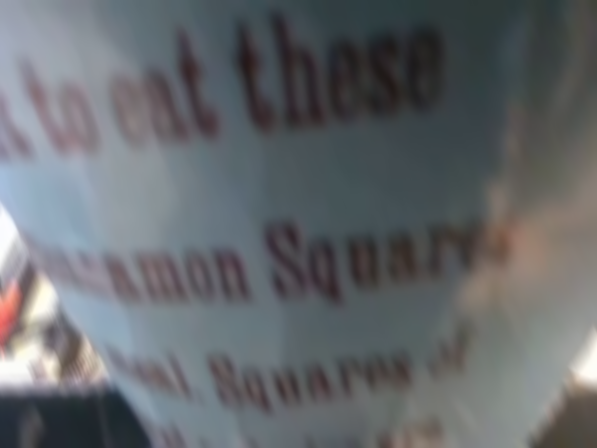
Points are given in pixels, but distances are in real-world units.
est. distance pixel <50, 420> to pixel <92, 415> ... 0.4cm.
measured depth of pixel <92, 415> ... 3.6cm.
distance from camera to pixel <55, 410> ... 3.4cm.
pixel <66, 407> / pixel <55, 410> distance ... 0.1cm.
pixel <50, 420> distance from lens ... 3.5cm.
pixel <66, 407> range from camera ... 3.4cm.
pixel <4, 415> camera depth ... 3.4cm.
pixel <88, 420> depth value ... 3.6cm.
